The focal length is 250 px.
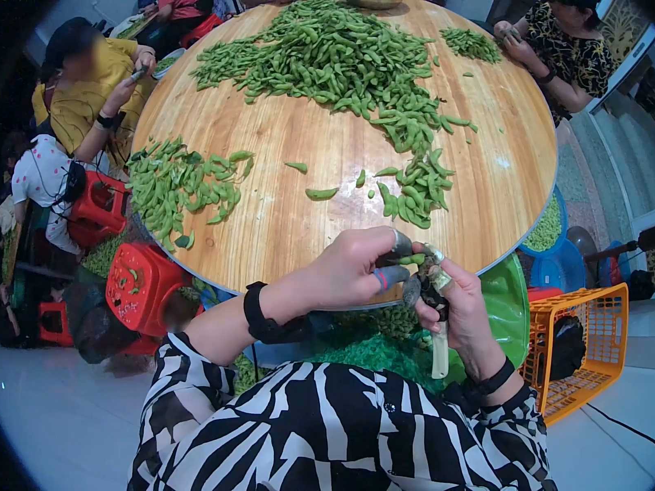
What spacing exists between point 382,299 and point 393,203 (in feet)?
0.476

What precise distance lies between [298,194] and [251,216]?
8.4 centimetres

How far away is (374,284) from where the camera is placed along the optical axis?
9.82 inches

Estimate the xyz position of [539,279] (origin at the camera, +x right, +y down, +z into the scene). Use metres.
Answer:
(0.938, 0.143, 0.814)

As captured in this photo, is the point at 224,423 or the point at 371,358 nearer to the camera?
the point at 224,423

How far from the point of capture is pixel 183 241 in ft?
1.273

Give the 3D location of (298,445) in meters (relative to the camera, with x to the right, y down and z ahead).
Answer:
(-0.026, 0.153, 0.147)

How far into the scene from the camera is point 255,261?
377 millimetres

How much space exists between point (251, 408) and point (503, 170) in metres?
0.532

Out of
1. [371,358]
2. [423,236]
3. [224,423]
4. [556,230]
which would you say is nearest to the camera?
[224,423]

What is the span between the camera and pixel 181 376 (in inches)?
8.38

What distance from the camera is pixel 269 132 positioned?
42.8 centimetres

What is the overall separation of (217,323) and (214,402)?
0.095 meters

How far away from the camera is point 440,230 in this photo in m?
0.361

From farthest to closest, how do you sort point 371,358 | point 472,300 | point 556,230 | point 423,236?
point 556,230, point 423,236, point 371,358, point 472,300

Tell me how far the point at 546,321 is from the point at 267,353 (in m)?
0.582

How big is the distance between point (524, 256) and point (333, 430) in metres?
1.202

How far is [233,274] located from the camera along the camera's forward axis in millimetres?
377

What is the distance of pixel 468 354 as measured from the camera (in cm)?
25.2

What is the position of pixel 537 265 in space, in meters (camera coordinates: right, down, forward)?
(0.921, 0.080, 0.821)

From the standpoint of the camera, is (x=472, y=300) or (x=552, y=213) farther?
(x=552, y=213)

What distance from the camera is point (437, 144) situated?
394 millimetres

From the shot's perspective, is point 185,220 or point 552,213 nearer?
point 185,220
